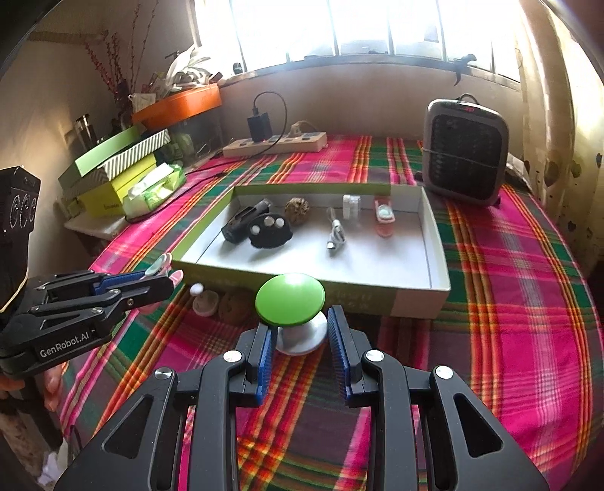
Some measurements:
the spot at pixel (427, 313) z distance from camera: 0.149 metres.
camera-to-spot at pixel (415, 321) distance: 0.157 metres.
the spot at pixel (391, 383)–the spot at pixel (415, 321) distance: 0.112 metres.
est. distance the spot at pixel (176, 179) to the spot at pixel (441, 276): 0.489 metres.
